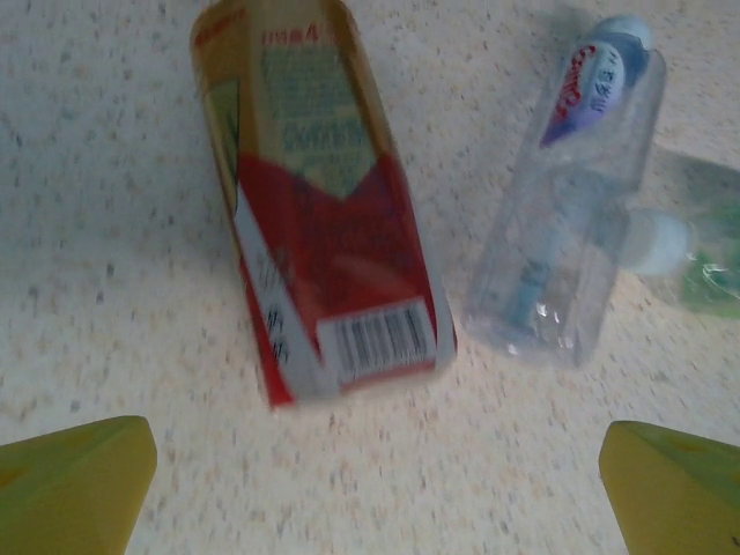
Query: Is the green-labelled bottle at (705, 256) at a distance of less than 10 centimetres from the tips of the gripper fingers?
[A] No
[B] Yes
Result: A
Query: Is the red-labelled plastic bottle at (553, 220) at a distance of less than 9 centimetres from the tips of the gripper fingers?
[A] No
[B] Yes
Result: A
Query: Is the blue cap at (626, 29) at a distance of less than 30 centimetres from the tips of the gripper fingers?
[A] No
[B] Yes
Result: B
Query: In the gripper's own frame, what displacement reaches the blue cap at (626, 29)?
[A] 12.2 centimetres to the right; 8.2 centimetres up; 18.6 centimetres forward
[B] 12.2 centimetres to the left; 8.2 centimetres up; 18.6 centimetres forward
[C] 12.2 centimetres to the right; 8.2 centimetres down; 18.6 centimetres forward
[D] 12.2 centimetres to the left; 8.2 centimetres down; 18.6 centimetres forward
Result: A
